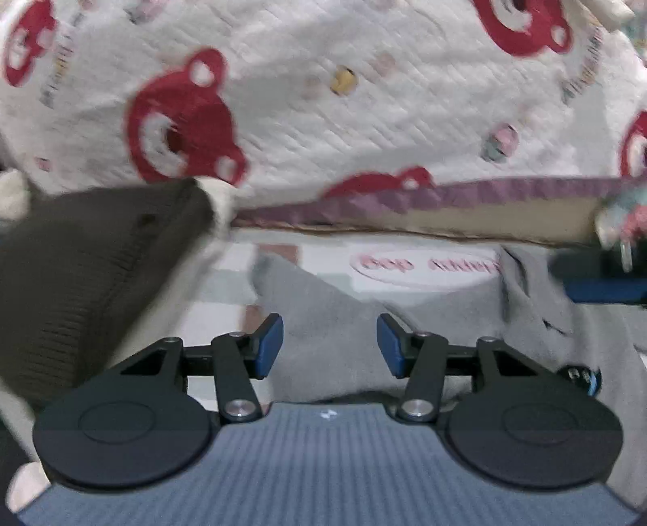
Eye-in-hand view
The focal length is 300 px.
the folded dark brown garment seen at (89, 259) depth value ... 22 centimeters
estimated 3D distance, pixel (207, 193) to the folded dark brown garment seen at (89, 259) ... 21 centimeters
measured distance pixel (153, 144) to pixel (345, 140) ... 32 centimeters
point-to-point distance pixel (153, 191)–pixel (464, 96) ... 46 centimeters
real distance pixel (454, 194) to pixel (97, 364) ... 56 centimeters
